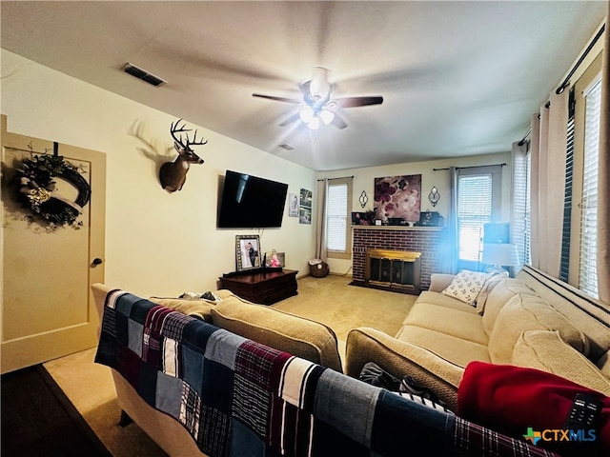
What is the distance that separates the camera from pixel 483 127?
10.4 ft

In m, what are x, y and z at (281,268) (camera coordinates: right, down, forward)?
(-0.44, 0.74, 4.46)

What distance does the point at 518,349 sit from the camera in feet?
3.72

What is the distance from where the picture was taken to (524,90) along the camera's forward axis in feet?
7.55

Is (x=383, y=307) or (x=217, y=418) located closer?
(x=217, y=418)

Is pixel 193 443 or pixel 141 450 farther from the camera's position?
pixel 141 450

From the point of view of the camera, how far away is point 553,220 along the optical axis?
79.0 inches

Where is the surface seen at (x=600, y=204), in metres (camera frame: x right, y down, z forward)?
(1.58, -0.13, 1.27)

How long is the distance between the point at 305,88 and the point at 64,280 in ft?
9.54

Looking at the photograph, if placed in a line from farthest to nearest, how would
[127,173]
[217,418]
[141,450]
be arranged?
[127,173] > [141,450] > [217,418]

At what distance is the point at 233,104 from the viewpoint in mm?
2699

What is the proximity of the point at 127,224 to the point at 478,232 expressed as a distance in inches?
216

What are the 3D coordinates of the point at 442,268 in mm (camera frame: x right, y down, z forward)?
(2616, 751, 4531)

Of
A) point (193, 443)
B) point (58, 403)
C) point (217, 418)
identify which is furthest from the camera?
point (58, 403)

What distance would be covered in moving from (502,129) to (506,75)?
1.48 meters

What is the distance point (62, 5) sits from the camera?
4.97 ft

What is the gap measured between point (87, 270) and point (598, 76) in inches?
175

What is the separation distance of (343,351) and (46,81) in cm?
363

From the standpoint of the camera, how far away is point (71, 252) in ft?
7.50

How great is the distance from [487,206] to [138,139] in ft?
18.1

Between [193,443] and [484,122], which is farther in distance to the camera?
[484,122]

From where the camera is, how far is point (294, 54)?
188 cm

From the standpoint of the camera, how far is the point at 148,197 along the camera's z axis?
113 inches
